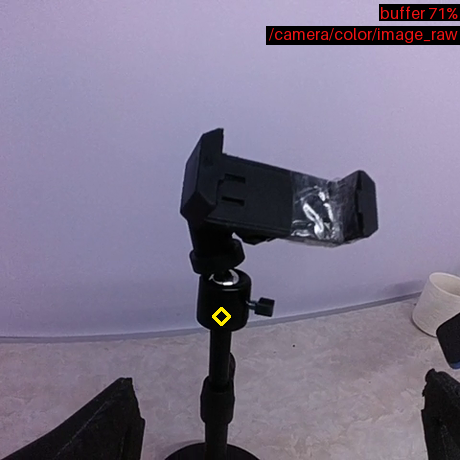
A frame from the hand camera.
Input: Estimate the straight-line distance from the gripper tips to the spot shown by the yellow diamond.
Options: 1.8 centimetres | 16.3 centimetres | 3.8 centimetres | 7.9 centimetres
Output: 7.9 centimetres
